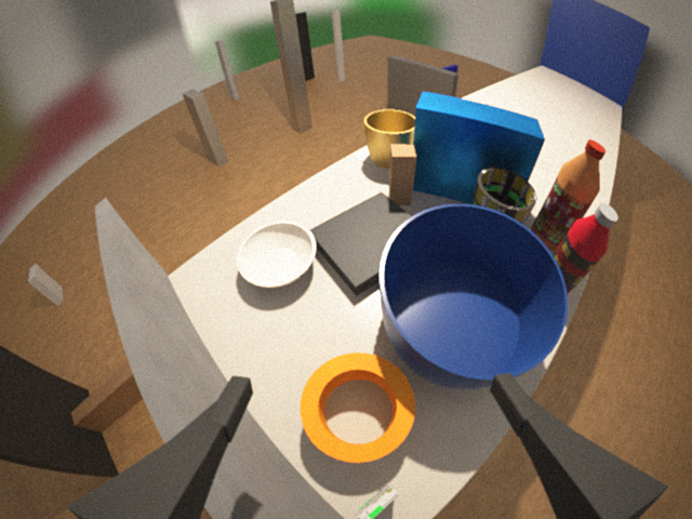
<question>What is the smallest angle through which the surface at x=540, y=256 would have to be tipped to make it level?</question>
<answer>approximately 89°</answer>
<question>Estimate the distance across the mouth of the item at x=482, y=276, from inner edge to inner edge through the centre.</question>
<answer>approximately 7.9in</answer>
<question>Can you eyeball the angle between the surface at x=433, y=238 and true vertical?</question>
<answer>approximately 7°</answer>
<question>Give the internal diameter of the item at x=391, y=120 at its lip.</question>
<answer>approximately 3.6in</answer>
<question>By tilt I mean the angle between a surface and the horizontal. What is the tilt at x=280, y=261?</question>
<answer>approximately 0°</answer>
